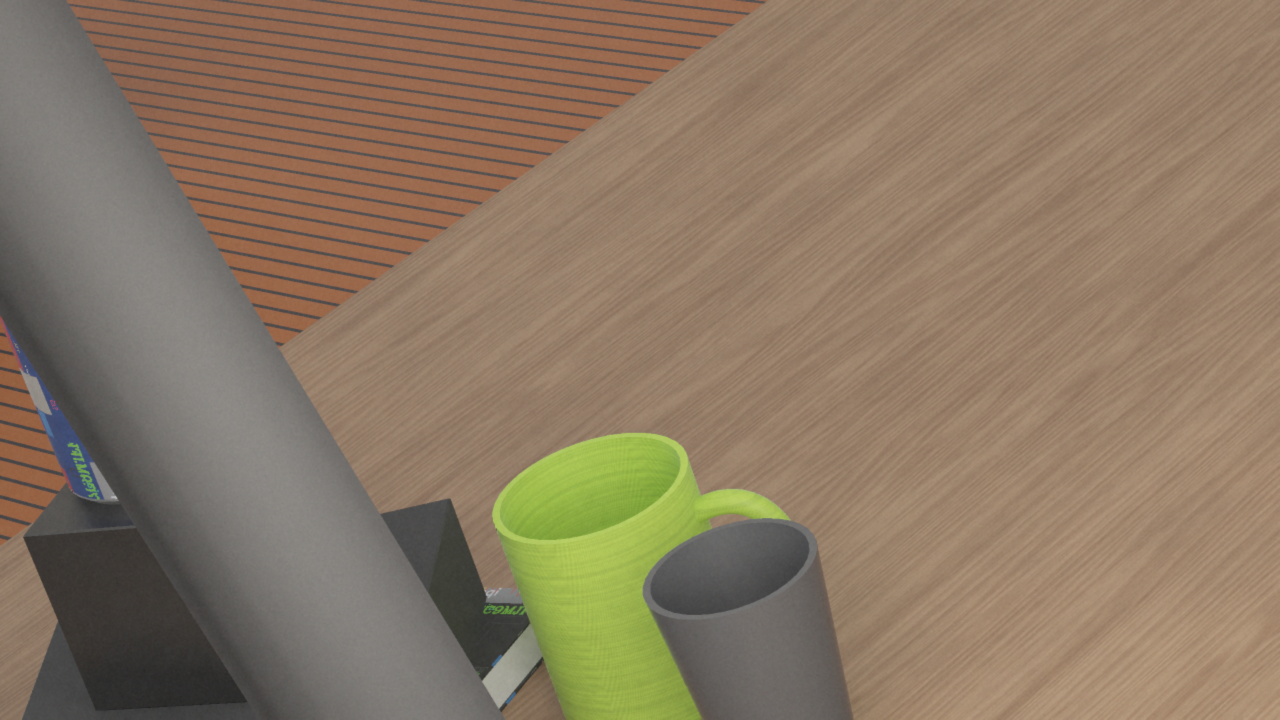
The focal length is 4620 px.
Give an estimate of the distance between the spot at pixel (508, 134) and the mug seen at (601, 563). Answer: 2.2 meters.
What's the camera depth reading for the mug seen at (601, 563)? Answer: 1.8 meters.
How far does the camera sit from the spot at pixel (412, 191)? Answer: 3.9 meters.
